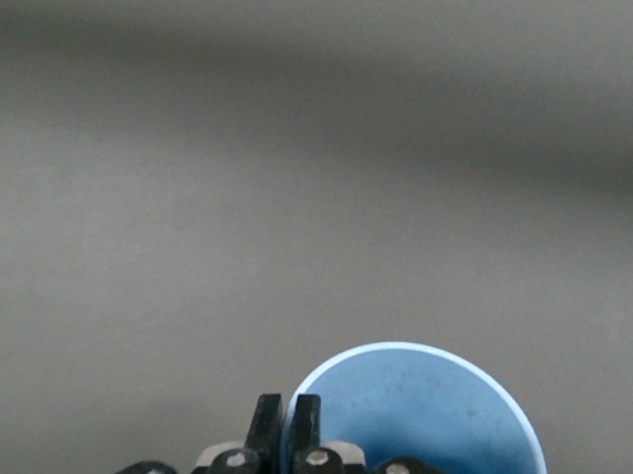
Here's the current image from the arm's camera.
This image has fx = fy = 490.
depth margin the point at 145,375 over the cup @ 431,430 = 7.5 inches.
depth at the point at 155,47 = 16.5 inches.
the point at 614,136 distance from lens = 16.7 inches.
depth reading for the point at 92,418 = 14.1 inches.
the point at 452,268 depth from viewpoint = 15.5 inches.
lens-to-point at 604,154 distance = 16.6 inches.
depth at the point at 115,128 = 15.9 inches.
